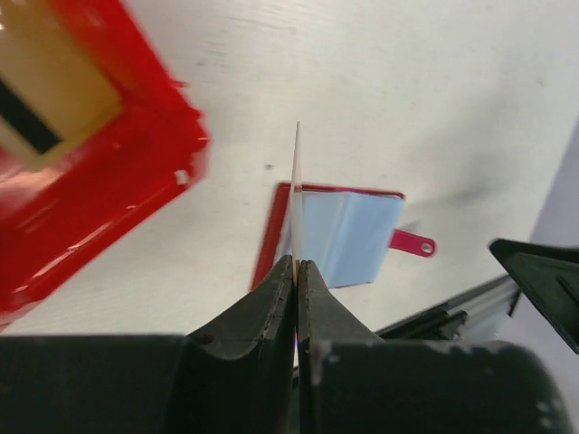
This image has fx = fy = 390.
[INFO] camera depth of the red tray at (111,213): 0.20 m
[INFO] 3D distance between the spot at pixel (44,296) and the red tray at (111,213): 0.05 m
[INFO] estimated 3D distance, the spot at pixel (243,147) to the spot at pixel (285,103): 0.04 m
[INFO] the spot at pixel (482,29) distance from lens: 0.37 m
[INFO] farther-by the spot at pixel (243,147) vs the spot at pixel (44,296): 0.08 m
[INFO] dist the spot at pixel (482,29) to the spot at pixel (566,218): 0.45 m
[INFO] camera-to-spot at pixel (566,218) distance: 0.65 m
